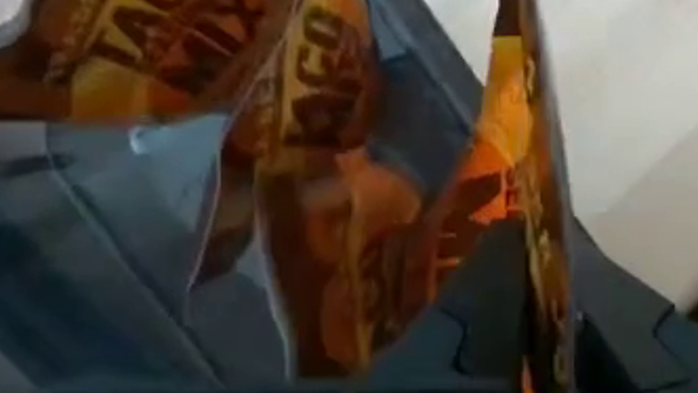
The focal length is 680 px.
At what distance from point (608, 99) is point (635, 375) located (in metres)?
0.191

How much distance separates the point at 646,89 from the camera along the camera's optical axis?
229mm

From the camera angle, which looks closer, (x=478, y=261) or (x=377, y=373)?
(x=377, y=373)

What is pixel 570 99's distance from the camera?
232 mm

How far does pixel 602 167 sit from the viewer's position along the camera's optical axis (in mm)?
236

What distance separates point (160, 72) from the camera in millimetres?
169

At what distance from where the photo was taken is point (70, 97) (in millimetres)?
149

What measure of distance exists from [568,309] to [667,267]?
0.191m

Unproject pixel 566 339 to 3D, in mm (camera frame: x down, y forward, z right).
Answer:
(16, 76, 25)

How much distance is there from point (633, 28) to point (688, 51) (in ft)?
0.072

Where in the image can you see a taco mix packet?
[514, 200]

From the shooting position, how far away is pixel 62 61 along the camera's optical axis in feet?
0.457

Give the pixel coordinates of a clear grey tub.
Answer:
(22,278)

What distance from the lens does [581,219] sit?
0.782 feet

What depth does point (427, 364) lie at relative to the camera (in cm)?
6.3

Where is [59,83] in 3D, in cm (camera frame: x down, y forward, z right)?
(-2.3, 14.4, -5.7)

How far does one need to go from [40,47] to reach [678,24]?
0.199m
